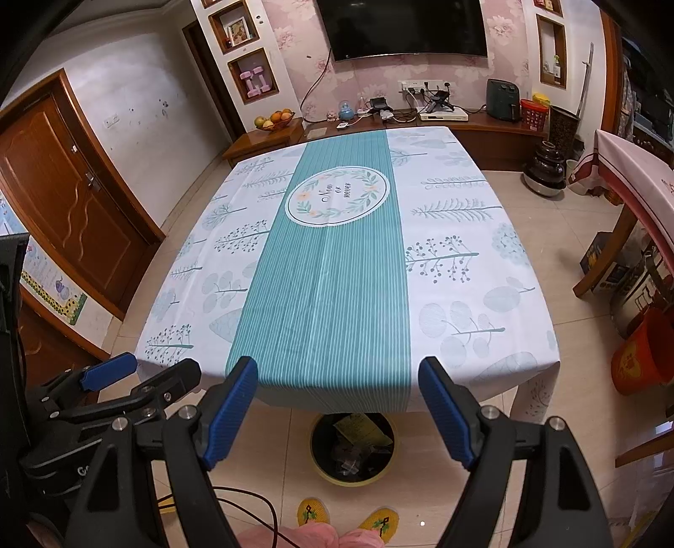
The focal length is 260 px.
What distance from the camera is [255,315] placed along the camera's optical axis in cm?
34.1

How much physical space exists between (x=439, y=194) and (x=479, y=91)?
5.805ft

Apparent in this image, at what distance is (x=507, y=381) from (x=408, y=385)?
121 millimetres

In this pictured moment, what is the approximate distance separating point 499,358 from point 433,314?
0.308 feet

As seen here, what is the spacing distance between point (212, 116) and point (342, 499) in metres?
3.779

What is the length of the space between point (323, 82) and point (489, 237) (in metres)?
1.775

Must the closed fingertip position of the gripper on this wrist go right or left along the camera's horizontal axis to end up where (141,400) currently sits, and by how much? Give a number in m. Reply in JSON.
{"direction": "left", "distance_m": 0.092}

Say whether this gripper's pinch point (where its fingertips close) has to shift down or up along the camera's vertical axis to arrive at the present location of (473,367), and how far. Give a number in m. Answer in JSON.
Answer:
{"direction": "down", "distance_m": 0.044}

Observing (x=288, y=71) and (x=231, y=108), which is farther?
(x=231, y=108)

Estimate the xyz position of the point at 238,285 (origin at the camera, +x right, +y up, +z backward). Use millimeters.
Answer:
(-156, 8, -383)

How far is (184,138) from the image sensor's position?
6.847 feet

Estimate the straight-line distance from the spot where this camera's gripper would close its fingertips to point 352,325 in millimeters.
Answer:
171

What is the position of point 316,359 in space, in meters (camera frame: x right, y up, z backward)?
(-0.024, -0.078, -0.285)

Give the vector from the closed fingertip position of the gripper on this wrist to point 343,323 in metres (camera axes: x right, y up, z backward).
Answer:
(0.005, -0.003, -0.175)

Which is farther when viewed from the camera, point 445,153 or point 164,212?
point 164,212

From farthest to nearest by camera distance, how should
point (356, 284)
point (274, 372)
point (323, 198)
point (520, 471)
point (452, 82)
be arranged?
point (452, 82), point (520, 471), point (323, 198), point (356, 284), point (274, 372)

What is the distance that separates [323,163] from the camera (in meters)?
0.554

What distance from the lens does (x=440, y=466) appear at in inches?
25.46

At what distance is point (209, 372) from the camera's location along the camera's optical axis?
1.005 ft

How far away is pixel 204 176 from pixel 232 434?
3.106m

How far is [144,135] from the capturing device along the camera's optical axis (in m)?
1.558

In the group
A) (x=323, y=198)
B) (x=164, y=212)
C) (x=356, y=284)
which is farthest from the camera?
(x=164, y=212)

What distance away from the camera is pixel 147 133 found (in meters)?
1.588

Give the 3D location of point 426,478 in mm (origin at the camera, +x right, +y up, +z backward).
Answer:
(286, -604, -635)

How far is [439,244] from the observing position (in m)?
0.340

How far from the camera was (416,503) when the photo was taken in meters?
0.590

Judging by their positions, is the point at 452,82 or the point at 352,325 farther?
the point at 452,82
